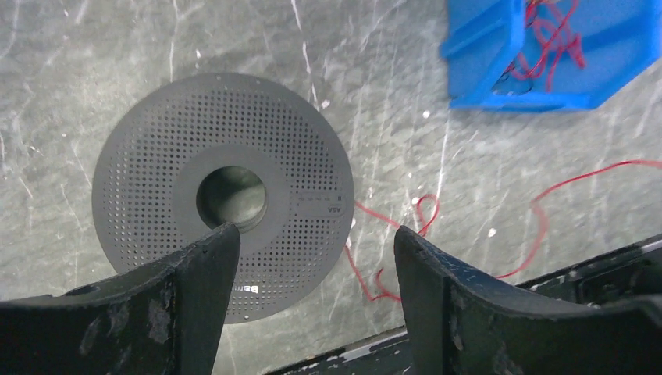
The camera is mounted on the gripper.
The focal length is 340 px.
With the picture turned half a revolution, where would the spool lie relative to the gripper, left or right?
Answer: Right
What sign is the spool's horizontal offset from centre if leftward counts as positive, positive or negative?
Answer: Positive
